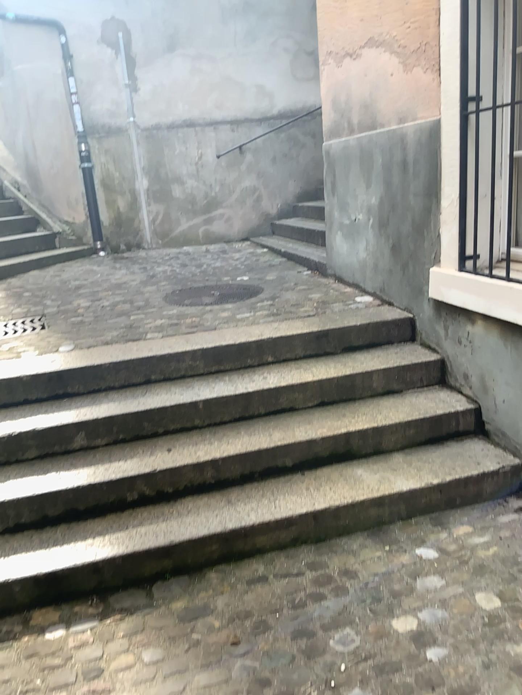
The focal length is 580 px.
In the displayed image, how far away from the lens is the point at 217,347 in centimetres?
299

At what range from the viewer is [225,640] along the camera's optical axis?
186cm

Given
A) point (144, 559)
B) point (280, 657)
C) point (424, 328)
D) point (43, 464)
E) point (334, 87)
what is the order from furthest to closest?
point (334, 87) > point (424, 328) > point (43, 464) > point (144, 559) > point (280, 657)

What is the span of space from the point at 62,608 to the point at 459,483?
1.65 meters

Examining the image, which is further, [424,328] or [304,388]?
[424,328]

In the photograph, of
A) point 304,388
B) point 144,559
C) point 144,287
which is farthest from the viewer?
point 144,287

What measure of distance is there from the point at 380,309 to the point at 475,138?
1062mm

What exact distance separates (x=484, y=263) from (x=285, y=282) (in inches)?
62.1

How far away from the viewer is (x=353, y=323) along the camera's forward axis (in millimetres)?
3195

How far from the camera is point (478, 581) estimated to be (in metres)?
2.03

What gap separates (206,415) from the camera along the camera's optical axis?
2.75 meters

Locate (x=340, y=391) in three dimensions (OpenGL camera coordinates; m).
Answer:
(0.40, -0.26, -2.91)

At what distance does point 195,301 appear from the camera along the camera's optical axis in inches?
147

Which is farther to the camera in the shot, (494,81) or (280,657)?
(494,81)

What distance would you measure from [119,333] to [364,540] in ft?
5.48

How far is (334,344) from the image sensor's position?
3133mm

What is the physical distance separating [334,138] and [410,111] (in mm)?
1015

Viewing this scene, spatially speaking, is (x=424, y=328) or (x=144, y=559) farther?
(x=424, y=328)

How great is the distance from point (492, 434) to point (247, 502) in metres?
1.22

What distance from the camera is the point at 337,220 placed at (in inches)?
163

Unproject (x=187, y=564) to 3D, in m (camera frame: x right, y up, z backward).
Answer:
(-0.28, -0.86, -2.22)

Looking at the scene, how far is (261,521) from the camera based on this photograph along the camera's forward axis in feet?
7.54

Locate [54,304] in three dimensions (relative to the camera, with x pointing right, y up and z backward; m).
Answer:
(-1.45, 0.25, -4.12)
